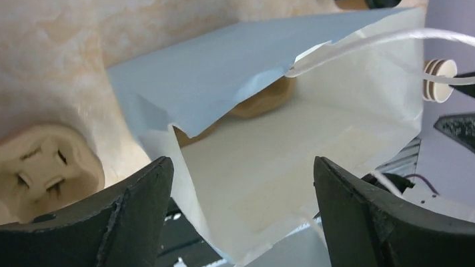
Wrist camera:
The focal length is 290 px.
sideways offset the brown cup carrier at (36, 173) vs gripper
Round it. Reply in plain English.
The arm's lateral step to align the jaws with the brown cup carrier at (36, 173) is 23 centimeters to the left.
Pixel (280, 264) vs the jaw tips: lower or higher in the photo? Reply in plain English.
In the photo, pixel (280, 264) appears lower than the jaw tips.
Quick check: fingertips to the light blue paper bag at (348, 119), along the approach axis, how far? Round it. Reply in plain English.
In the pointing direction, the distance still to close between the jaws and the light blue paper bag at (348, 119) is 12 centimeters.
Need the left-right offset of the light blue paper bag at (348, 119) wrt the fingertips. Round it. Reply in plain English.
For the fingers to line up with the light blue paper bag at (348, 119), the hand should shift 12 centimeters to the right.
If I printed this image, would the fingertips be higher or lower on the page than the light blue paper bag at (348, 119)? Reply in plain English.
The fingertips are lower in the image.
